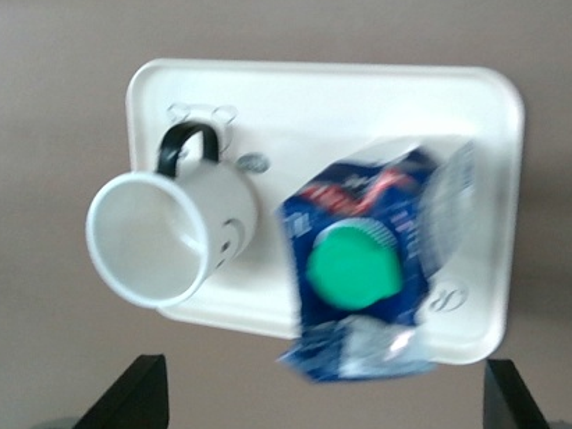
The breadth of the cup is about 86 mm.
In the real world, the longest dimension of the cup is about 122 mm.
The z-distance from the camera to the cup is 428 mm.
The green cap has a depth from the camera of 204 mm.
